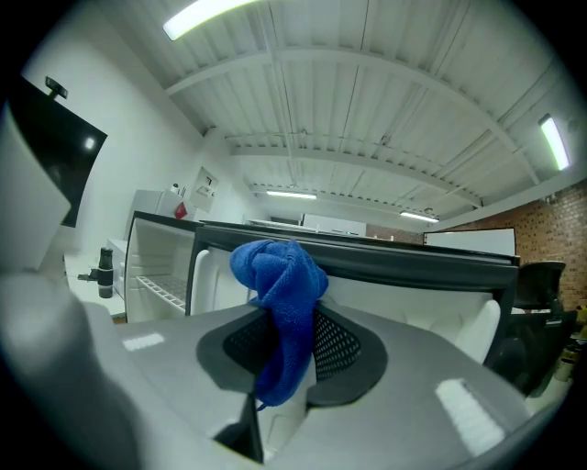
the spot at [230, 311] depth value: 0.07m
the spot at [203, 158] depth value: 1.76m
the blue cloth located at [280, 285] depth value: 0.08m
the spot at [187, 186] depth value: 1.66m
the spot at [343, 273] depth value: 0.10m
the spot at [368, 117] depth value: 1.30m
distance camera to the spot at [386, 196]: 2.96m
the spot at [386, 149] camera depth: 1.71m
